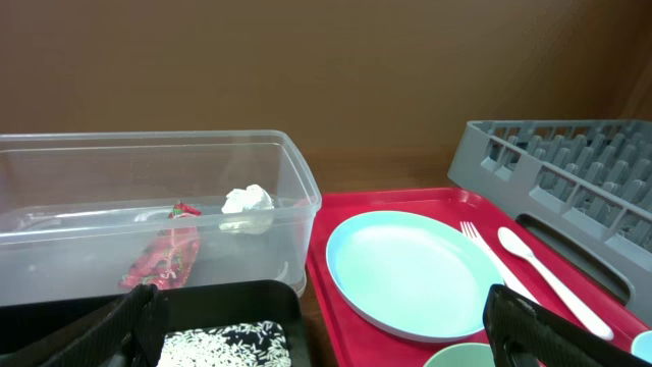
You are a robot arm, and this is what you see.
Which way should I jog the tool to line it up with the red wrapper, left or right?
Left

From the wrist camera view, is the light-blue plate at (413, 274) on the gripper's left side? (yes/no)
No

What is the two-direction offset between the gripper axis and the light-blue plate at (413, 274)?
Right 0.093 m and down 0.171 m

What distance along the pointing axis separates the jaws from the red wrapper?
~0.129 m

